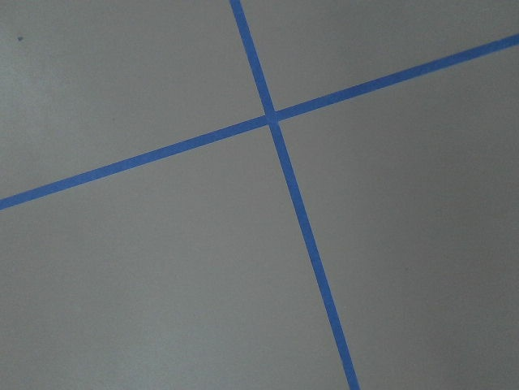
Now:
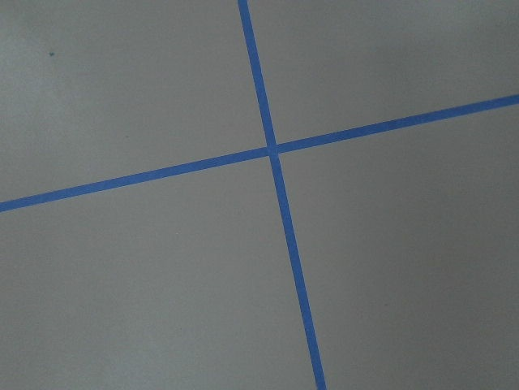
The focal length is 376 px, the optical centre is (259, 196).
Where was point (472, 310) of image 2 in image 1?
[496, 265]
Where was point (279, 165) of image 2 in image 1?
[280, 133]
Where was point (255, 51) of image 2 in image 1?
[242, 12]
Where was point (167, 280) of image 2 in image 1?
[174, 268]
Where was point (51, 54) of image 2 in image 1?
[20, 38]
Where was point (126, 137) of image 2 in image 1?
[113, 120]
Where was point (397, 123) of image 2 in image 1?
[402, 75]
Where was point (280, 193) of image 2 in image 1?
[285, 164]
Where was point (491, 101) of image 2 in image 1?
[499, 42]
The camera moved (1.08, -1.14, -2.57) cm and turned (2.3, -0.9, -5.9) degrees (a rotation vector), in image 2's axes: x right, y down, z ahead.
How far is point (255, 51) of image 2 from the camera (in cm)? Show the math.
Same point in image 1: (242, 12)
Lens distortion: small
Corrected for the turn = (242, 12) rotated by (-2.3, 0.9, 5.9) degrees = (266, 30)
Disparity in y = 30 - 51 = -21 px
Pixels from centre = 30 - 196 = -166 px
Depth = (focal length * move down - pixels from centre * move ahead) / disparity = (376 * (-1.14) - (-166) * (-2.57)) / (-21) = (-428.64 - 426.62) / (-21) = -855.26 / (-21) = 40.7 cm
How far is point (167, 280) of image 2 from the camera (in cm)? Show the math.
Same point in image 1: (174, 268)
Lens distortion: small
Corrected for the turn = (174, 268) rotated by (-2.3, 0.9, 5.9) degrees = (172, 275)
Disparity in x = 172 - 167 = 5 px, too small to triangulate
Estimated depth: about 40.9 cm
